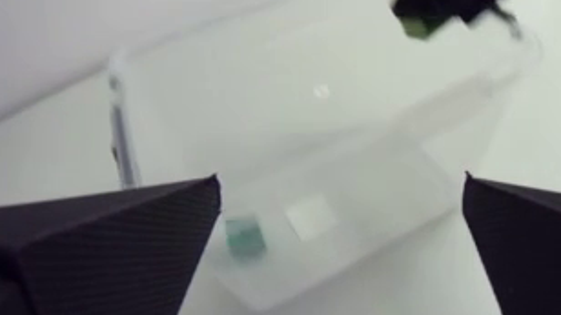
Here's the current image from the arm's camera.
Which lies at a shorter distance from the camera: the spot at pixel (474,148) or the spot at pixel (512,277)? The spot at pixel (512,277).
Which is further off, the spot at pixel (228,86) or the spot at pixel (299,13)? The spot at pixel (299,13).
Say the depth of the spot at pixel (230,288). 35.4 cm.
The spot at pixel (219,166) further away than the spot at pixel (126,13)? No.
